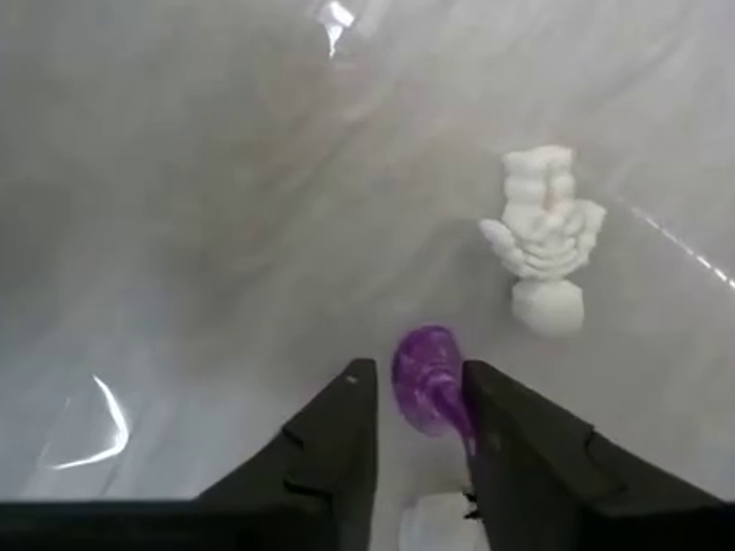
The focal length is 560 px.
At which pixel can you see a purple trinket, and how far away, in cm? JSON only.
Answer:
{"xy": [429, 382], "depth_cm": 10.8}

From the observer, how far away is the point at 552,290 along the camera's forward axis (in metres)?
0.10

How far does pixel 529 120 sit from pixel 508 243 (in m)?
0.02

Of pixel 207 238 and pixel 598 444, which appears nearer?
pixel 598 444

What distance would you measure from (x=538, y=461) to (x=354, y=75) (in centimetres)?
6.5

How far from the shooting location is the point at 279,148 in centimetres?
9.3

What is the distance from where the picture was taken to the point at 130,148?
87mm

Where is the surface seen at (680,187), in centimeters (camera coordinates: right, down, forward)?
(6.5, -1.8, 11.5)

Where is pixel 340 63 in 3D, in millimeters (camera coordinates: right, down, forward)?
(-4, -34, 91)

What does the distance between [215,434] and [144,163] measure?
0.05m

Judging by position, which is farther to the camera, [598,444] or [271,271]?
[271,271]

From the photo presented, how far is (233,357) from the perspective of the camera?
0.335 ft

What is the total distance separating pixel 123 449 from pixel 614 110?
11.1 cm

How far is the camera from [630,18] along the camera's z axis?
101 millimetres

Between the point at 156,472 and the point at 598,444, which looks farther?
the point at 156,472

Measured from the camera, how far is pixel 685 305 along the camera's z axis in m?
0.13

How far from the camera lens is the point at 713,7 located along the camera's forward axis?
105 millimetres

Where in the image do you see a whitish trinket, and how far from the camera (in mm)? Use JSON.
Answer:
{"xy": [545, 243], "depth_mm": 100}

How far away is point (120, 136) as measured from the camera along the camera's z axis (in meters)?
0.09
